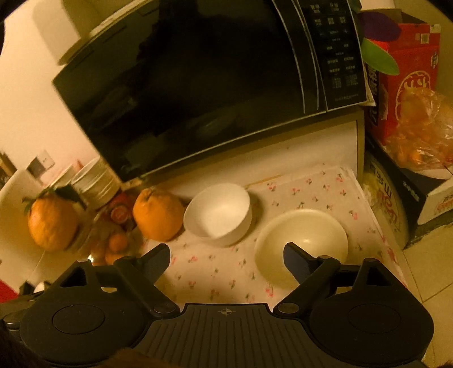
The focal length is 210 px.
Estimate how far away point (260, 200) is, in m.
0.369
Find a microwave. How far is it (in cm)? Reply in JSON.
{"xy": [198, 85], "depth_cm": 24.1}
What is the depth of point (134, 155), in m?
0.315
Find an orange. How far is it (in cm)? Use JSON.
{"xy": [157, 213], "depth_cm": 34.1}
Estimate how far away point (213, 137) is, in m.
0.299
